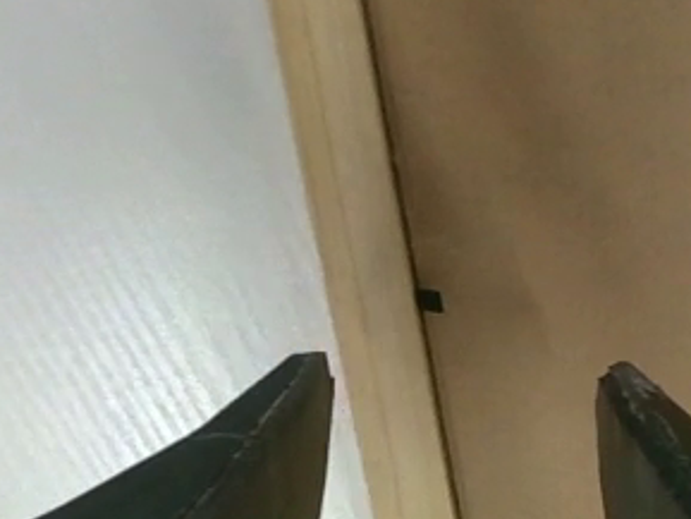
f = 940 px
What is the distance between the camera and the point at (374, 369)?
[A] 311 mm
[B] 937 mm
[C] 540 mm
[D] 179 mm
[D] 179 mm
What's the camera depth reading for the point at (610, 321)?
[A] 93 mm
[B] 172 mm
[B] 172 mm
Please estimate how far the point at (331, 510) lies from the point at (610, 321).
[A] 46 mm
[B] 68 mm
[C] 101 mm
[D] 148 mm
[B] 68 mm
